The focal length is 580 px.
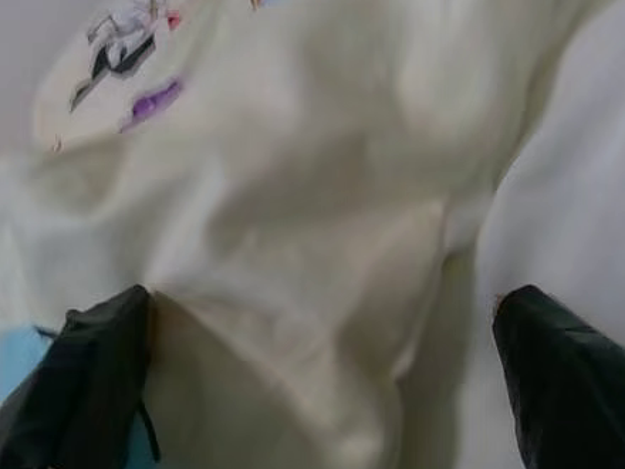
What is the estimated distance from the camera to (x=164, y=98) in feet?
1.571

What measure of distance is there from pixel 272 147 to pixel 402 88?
37 millimetres

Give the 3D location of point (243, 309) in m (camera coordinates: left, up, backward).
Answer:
(0.013, -0.014, -0.107)

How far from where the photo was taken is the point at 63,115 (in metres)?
0.741

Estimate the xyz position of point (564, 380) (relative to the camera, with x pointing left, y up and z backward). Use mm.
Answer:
(-36, -21, -84)

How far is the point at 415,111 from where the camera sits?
131 millimetres

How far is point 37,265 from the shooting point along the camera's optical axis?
0.123 m

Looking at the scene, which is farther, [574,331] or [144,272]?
[144,272]

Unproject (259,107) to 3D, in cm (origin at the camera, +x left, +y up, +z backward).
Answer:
(1.2, 2.8, -12.5)

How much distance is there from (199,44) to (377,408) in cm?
46.0

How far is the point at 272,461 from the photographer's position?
100 millimetres

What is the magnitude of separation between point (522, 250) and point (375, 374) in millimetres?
39

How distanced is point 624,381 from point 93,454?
0.238 ft

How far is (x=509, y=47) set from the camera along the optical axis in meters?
0.130

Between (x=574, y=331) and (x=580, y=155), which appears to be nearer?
(x=574, y=331)

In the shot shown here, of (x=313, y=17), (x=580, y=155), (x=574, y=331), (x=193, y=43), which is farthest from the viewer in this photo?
(x=193, y=43)

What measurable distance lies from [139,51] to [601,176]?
0.612m

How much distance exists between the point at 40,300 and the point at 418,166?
3.54 inches

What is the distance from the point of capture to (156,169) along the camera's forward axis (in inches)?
4.70

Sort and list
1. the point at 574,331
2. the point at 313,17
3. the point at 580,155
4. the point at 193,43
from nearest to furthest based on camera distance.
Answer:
the point at 574,331, the point at 580,155, the point at 313,17, the point at 193,43

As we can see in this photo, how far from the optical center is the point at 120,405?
89mm

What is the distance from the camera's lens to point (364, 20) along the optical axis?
0.141 m
